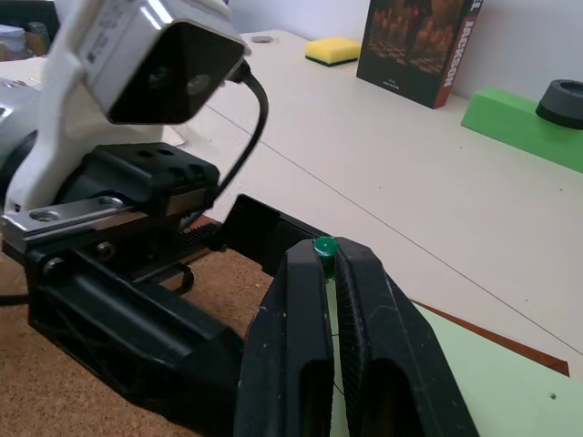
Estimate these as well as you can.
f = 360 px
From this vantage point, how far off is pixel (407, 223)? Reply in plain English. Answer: Pixel (407, 223) appears at a camera distance of 32.1 cm.
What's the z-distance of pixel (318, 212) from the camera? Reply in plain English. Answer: The estimated depth of pixel (318, 212) from the camera is 32.5 cm.
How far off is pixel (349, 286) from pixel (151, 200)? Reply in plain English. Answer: A straight line from pixel (151, 200) to pixel (349, 286) would be 7.4 cm long.
